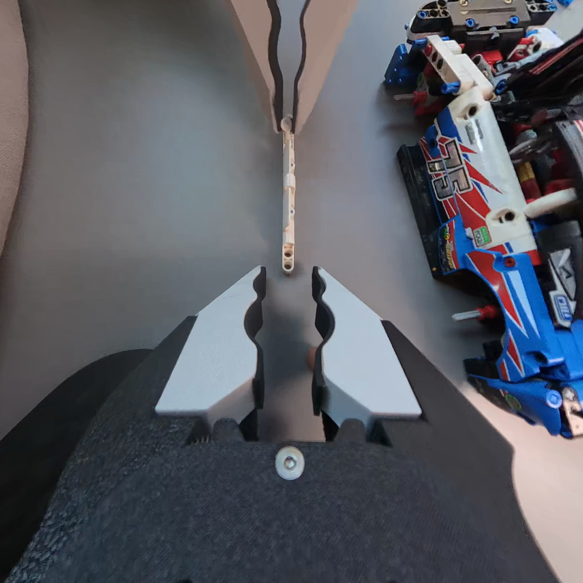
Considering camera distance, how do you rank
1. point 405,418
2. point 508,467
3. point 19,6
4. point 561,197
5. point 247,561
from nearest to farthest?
point 247,561 → point 405,418 → point 561,197 → point 508,467 → point 19,6

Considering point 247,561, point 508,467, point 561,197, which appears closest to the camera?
point 247,561

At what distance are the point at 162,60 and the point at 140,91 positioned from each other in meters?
0.031

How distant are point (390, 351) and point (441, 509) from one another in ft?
0.136

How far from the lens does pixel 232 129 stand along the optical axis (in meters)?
0.176

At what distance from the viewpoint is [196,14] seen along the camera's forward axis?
190mm

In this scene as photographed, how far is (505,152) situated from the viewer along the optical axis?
0.131 m

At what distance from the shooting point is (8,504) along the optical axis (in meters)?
0.112

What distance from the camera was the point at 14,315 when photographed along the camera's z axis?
0.145m

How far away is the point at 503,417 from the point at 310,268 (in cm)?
15.5

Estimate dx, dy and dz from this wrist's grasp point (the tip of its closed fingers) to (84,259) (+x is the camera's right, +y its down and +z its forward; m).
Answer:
(-0.130, -0.006, 0.001)

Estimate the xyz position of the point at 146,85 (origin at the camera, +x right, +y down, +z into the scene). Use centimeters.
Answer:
(-10.5, -14.9, 17.7)

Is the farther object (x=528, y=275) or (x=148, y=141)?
(x=148, y=141)

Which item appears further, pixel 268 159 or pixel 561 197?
pixel 268 159

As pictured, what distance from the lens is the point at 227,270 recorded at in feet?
0.522

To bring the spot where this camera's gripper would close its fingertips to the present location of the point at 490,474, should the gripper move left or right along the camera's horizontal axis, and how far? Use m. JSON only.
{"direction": "right", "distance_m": 0.042}

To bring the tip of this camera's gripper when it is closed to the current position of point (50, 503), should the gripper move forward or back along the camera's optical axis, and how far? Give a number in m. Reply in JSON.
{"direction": "back", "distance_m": 0.039}

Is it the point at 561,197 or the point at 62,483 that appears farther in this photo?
the point at 561,197

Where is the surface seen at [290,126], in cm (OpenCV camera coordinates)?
(-0.1, -10.5, 15.5)

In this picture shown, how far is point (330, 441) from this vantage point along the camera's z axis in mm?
146

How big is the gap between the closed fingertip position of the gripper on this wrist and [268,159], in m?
0.084

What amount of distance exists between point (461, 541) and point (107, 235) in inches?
7.97

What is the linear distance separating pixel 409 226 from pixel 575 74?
0.349 ft

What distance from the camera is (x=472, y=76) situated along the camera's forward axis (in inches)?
5.67

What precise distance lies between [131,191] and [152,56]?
10.9 centimetres

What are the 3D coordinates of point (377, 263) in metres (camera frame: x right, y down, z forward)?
(0.059, -0.019, 0.167)

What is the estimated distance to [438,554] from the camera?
0.128 feet
